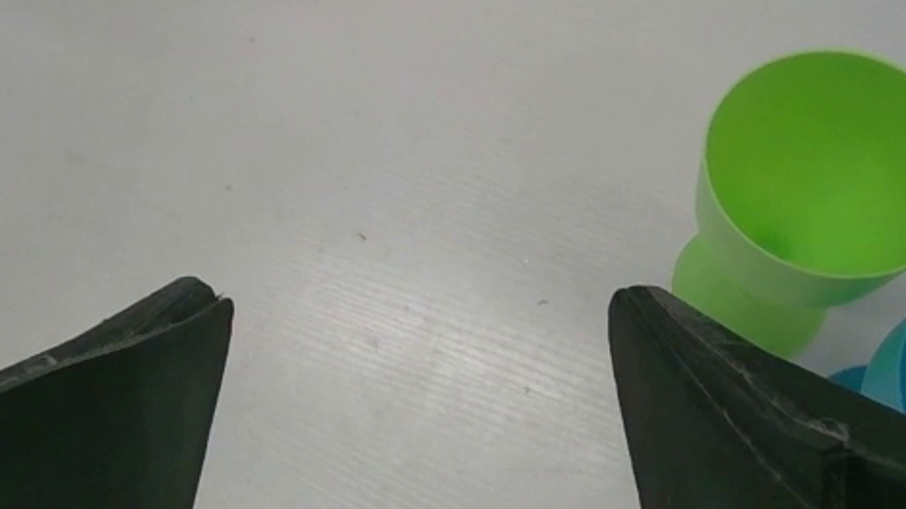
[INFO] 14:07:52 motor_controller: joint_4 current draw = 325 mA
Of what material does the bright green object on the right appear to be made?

It appears to be made of plastic.

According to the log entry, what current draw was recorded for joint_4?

325 mA

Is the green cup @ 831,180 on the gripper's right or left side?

Hmm, right.

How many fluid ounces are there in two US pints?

32 fluid ounces

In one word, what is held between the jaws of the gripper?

Nothing

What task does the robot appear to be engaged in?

Apparently handling cups

